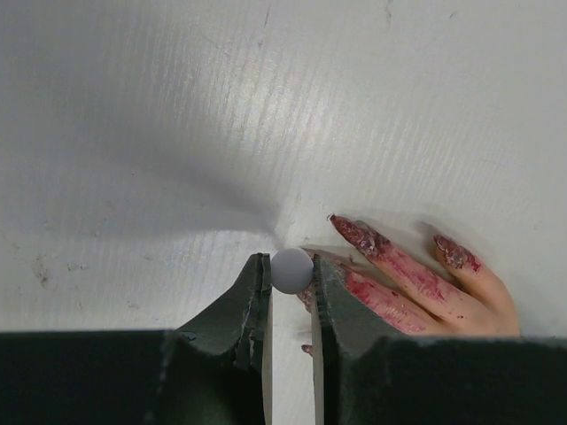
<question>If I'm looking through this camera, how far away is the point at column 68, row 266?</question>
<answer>around 5.9 inches</answer>
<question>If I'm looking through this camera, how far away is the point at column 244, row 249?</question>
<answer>around 6.8 inches</answer>
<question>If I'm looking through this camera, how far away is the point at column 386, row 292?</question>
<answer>around 7.3 inches</answer>
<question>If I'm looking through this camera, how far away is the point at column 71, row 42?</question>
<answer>around 4.7 inches</answer>
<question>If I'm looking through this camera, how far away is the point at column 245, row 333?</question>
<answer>around 2.9 inches</answer>
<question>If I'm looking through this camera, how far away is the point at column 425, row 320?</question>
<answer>around 7.6 inches</answer>
